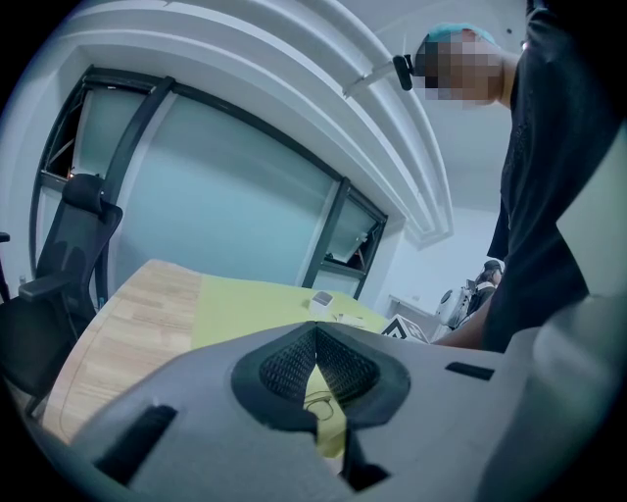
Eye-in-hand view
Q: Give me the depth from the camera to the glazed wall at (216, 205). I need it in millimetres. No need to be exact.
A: 894 mm.
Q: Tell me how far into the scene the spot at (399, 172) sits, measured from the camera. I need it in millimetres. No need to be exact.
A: 1222 mm.
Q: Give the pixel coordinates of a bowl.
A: I can't tell, because I don't see any bowl.
